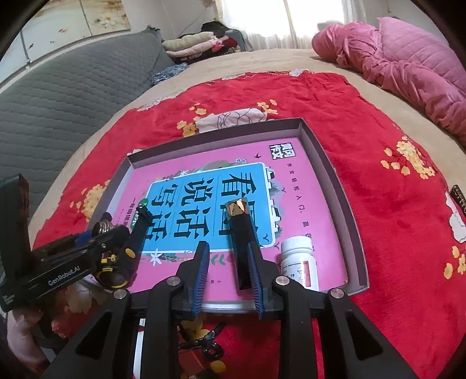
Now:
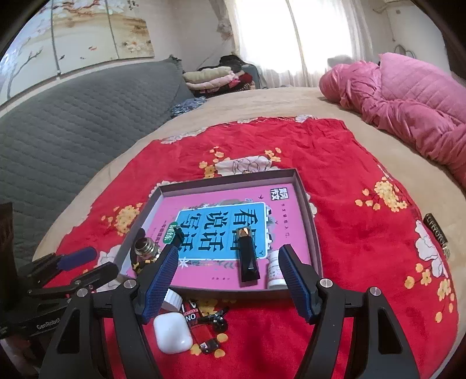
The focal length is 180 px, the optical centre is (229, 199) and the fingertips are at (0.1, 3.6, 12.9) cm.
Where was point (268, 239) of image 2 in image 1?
[274, 216]
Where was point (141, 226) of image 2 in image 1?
[106, 209]
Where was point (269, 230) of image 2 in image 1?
[274, 202]
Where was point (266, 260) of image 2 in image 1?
[275, 250]
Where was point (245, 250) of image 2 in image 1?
[241, 235]
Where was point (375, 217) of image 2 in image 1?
[407, 184]
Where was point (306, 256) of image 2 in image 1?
[333, 241]
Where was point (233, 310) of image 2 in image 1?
[230, 327]
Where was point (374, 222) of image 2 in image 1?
[408, 190]
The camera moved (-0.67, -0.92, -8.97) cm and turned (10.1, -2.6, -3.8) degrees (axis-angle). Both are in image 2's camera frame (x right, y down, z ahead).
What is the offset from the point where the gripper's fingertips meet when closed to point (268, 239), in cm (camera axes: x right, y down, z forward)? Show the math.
Same point in image 1: (274, 216)
Lens distortion: small
With the camera's turn undone = (274, 216) rotated by (-10.1, 2.6, 3.8) degrees = (282, 253)
Parallax in x = 282 - 268 = 14 px
Pixels from centre = 282 - 229 = 53 px
Depth = (focal length * move right - pixels from centre * move ahead) / parallax = (180 * (-0.67) - 53 * (-8.97)) / 14 = (-120.6 - (-475.41)) / 14 = 354.81 / 14 = 25.3 cm
Right of the camera ~ 5.6 cm
Down from the camera ~ 5.8 cm
From the fingertips = (right, down, depth) - fingertips = (5.6, 5.8, 25.3) - (0.1, 3.6, 12.9) = (5.5, 2.2, 12.4) cm
Between the fingers? no
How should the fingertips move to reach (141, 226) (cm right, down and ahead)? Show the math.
Same point in image 1: (106, 209)
Lens distortion: too large to triangulate
Depth by eye ~ 32.4 cm
Right of the camera ~ -17.5 cm
Down from the camera ~ 5.3 cm
From the fingertips = (right, down, depth) - fingertips = (-17.5, 5.3, 32.4) - (0.1, 3.6, 12.9) = (-17.6, 1.7, 19.5) cm
Between the fingers? no
